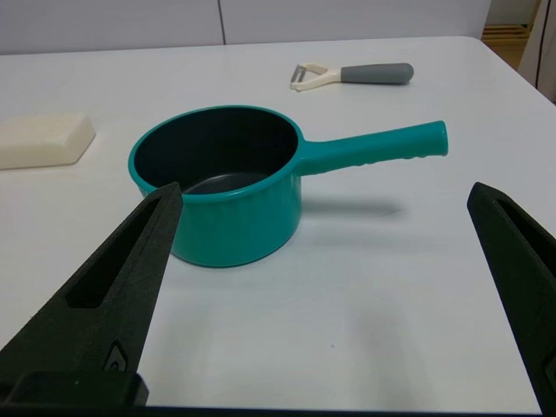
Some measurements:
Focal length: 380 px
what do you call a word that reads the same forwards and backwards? it's called a palindrome.
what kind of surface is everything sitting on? a smooth white tabletop
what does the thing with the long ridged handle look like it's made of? shiny plastic
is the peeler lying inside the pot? no, the peeler is lying on the table behind the pot.
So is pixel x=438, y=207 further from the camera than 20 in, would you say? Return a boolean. False
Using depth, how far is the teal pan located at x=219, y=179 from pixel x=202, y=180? Roughly 0.5 in in a straight line.
